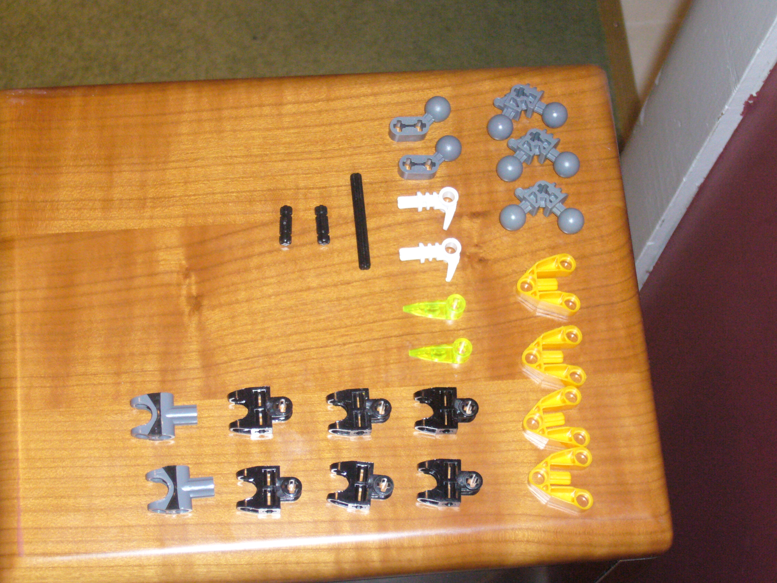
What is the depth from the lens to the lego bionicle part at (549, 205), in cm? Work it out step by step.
Edge pixels: (500, 213), (584, 218)
Actual size across the view ≈ 3.2 cm
Size in pixels = √((584 − 500)² + (218 − 213)²) = 84 px
Focal length ≈ 1770 px
Depth = focal length × actual size ÷ size in pixels = 1770 × 3.2 ÷ 84 = 67.4 cm
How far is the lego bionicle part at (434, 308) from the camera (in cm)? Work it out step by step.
Edge pixels: (404, 311), (463, 297)
Actual size across the view ≈ 2.3 cm
Size in pixels = √((463 − 404)² + (311 − 297)²) = 61 px
Depth = focal length × actual size ÷ size in pixels = 1770 × 2.3 ÷ 61 = 66.7 cm
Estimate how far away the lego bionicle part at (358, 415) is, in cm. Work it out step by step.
Edge pixels: (327, 402), (389, 402)
Actual size across the view ≈ 2.3 cm
Size in pixels = 389 − 327 = 62 px
Depth = focal length × actual size ÷ size in pixels = 1770 × 2.3 ÷ 62 = 65.7 cm
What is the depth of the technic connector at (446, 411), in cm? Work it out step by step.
Edge pixels: (415, 400), (475, 400)
Actual size across the view ≈ 2.2 cm
Size in pixels = 475 − 415 = 60 px
Depth = focal length × actual size ÷ size in pixels = 1770 × 2.2 ÷ 60 = 64.9 cm
